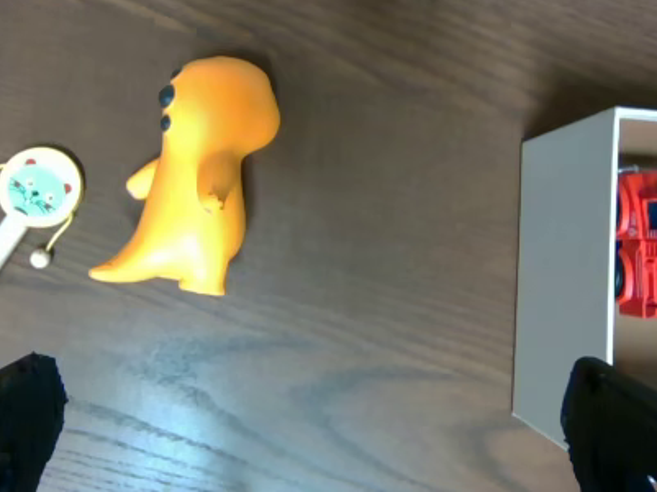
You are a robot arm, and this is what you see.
Scanning the photo from top to bottom, do you reach the smooth yellow toy near 220,122 after the white stick handle near 9,235?

no

Splitting the image down the middle and listing items per half, on which half's list, left or right, does the smooth yellow toy near 220,122 appear?

left

A guess about which side of the small white rattle near 41,177 the smooth yellow toy near 220,122 is on turned out incorrect. Which side was guessed, right or left?

left

After a horizontal flip (left swapped with right), which half of the image would the white stick handle near 9,235 be in, right or left?

right

